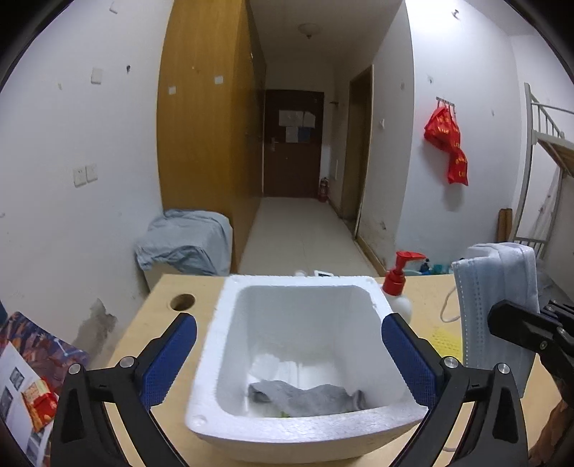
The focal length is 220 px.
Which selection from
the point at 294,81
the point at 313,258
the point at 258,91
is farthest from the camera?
the point at 294,81

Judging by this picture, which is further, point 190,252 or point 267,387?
point 190,252

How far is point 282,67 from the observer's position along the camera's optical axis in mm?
2943

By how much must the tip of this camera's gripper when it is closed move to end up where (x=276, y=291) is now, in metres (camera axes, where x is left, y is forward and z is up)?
(0.013, 0.110, -0.011)

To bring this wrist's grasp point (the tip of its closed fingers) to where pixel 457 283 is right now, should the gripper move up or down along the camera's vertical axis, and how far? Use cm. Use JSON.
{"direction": "up", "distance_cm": 1.7}

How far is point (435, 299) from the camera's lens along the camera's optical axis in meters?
0.450

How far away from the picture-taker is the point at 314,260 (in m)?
2.103

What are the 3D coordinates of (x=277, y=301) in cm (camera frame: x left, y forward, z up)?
(1.2, 24.6, -5.8)

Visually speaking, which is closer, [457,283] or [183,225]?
[457,283]

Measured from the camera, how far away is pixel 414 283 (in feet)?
1.681

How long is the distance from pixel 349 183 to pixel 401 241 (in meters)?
1.509

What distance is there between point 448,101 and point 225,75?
166.1 cm

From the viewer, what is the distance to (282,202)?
3809 millimetres

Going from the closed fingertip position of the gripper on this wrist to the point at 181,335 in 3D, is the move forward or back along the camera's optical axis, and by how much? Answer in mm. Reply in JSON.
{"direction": "back", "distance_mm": 39}

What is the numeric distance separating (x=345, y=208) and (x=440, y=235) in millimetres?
1616

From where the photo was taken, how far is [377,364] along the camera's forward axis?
0.182 meters

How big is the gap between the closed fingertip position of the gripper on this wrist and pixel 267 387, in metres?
0.150

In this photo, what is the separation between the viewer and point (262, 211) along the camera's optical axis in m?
3.330

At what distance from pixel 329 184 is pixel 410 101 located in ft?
8.782

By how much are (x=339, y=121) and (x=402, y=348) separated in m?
3.664

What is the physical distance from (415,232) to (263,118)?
3.161m

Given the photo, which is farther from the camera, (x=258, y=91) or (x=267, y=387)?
(x=258, y=91)

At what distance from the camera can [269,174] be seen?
153.46 inches

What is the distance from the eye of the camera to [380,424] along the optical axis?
101 mm

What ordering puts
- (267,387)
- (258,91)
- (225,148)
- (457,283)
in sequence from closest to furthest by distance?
1. (457,283)
2. (267,387)
3. (225,148)
4. (258,91)

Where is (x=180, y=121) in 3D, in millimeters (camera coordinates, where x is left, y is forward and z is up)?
(770, 1243, 918)

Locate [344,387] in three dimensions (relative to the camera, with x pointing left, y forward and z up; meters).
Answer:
(-0.072, 0.240, -0.177)
